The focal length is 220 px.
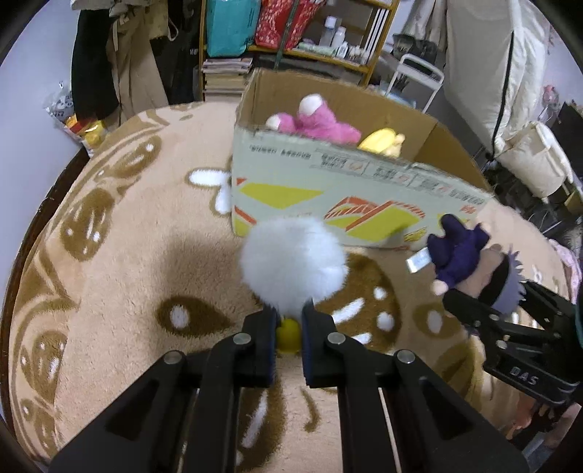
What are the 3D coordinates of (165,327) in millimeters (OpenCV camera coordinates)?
(-98, 72, 149)

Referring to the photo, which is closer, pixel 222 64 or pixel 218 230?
pixel 218 230

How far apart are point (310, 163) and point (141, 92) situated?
0.94 m

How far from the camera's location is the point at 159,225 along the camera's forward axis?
194 millimetres

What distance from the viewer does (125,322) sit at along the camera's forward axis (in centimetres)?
14.3

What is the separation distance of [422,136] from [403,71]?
0.56 m

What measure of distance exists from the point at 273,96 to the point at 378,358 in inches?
9.82

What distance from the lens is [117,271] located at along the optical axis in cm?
16.4

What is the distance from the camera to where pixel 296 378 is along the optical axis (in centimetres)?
15.4

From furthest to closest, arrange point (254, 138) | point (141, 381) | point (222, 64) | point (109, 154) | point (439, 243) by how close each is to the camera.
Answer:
point (222, 64)
point (109, 154)
point (439, 243)
point (254, 138)
point (141, 381)

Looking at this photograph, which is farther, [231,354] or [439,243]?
[439,243]

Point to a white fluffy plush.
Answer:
[293, 262]

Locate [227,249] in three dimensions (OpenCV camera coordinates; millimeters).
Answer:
(-54, 11, 193)

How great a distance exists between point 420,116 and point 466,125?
1.36 meters

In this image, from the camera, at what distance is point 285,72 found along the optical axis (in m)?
0.19

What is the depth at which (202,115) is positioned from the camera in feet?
1.01

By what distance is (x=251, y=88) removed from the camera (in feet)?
0.52

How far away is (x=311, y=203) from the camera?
0.16 metres
